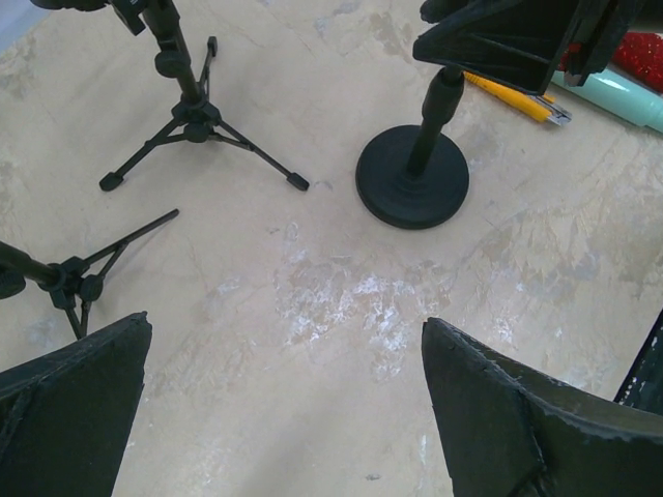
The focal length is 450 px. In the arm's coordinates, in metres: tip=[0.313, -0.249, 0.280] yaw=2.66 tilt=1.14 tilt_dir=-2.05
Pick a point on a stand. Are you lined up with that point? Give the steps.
Stand: pixel (411, 173)
Spot straight below the gripper: (301, 365)
Gap right in the image ≈ 0.106 m
Gap up in the image ≈ 0.176 m
Image right, in the arm's axes = (cos(yaw), sin(yaw)) = (cos(2.66), sin(2.66)) = (-0.886, 0.463)
Image up, in the arm's axes = (-sin(yaw), cos(yaw)) = (-0.463, -0.886)
Move = gap right · image right + gap up · image up = 0.106 · (-0.886, 0.463) + 0.176 · (-0.463, -0.886) = (-0.175, -0.107) m
Target = tip + move = (0.313, -0.249) + (-0.175, -0.107) = (0.138, -0.356) m
Distance to move = √((-0.175)² + (-0.107)²) = 0.205 m
Lined up (within 0.02 m)? 0.205 ≥ 0.02, so no
